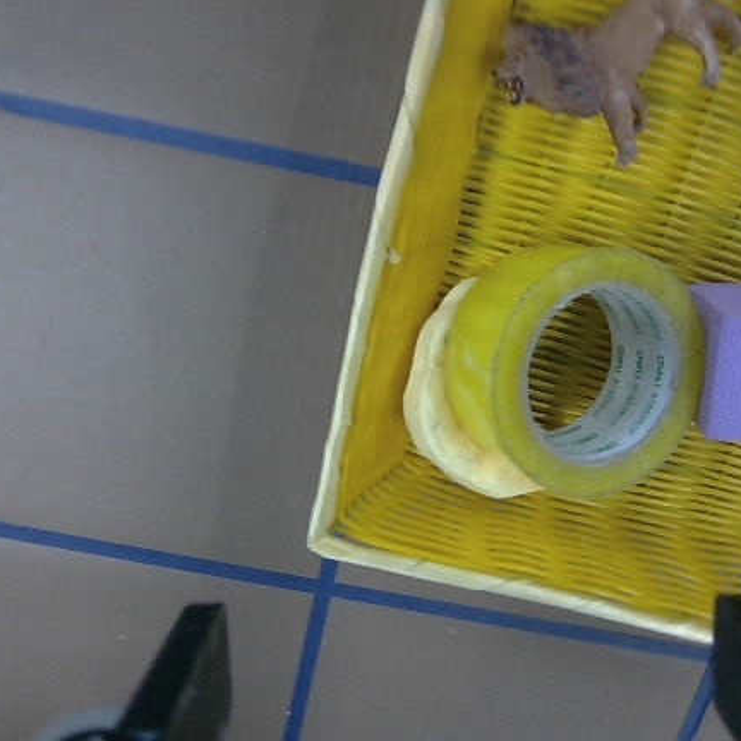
Straight-line range from the fingertips to the tape located at (630, 431): 224 millimeters.
